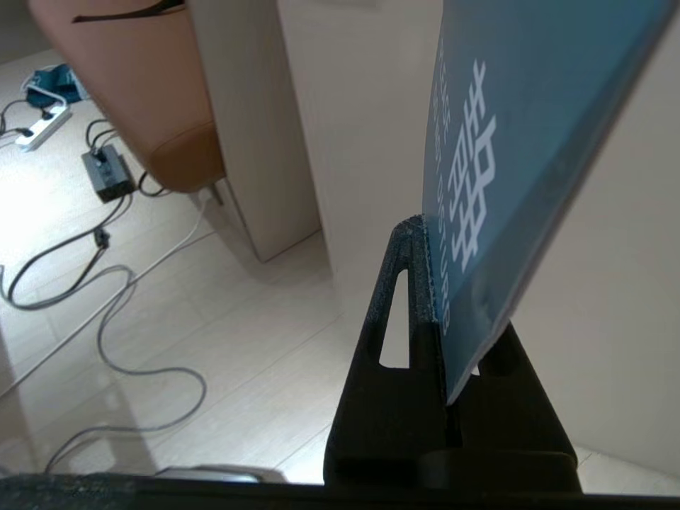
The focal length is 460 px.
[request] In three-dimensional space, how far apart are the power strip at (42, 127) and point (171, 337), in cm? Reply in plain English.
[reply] I get 105.6 cm.
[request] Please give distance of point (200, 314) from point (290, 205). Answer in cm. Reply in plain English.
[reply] 35.5 cm or so.
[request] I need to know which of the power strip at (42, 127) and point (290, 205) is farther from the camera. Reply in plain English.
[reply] The more distant is the power strip at (42, 127).
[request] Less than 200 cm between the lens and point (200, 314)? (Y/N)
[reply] Y
